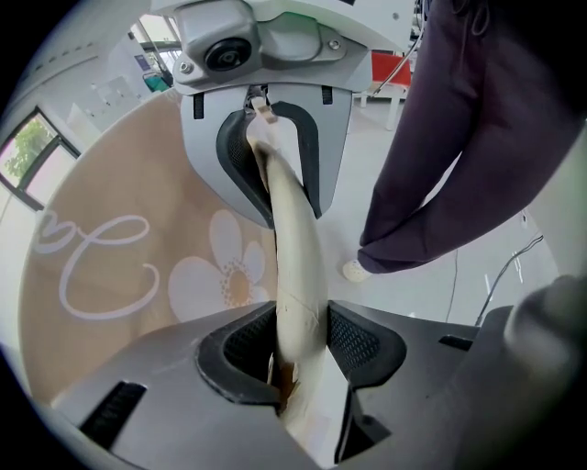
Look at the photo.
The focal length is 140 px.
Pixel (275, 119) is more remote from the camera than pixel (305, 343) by 152 cm.
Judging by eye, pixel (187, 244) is 10 cm from the camera.
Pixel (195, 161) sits 7 cm from the camera.
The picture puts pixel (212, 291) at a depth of 12 cm.
